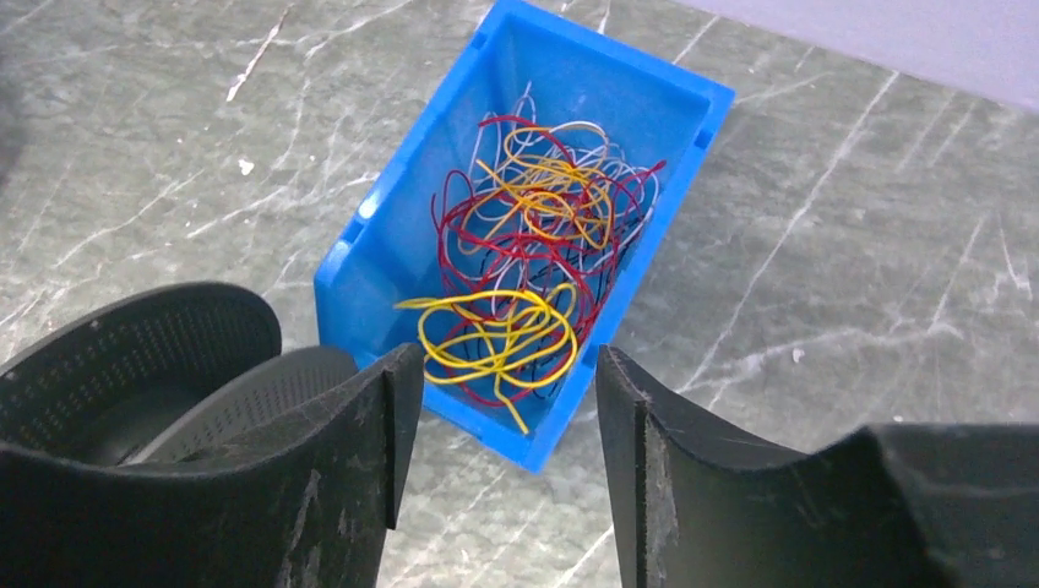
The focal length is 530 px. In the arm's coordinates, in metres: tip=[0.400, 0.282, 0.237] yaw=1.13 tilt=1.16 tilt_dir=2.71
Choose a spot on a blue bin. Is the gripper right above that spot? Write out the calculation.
Blue bin: at (597, 82)
Spot straight below the gripper: (530, 410)
Gap right in the picture ~ 0.044 m
Gap up in the picture ~ 0.194 m
Picture right, in the arm's axes = (cos(yaw), sin(yaw)) = (cos(1.13), sin(1.13)) = (0.427, 0.904)
Picture up, in the arm's axes = (-sin(yaw), cos(yaw)) = (-0.904, 0.427)
Move = gap right * picture right + gap up * picture up = 0.044 * (0.427, 0.904) + 0.194 * (-0.904, 0.427) = (-0.157, 0.123) m
New position = tip + move = (0.400, 0.282) + (-0.157, 0.123) = (0.243, 0.405) m
Distance to move = sqrt((-0.157)**2 + 0.123**2) = 0.199 m
Lined up (within 0.02 m)? 0.199 >= 0.02, so no
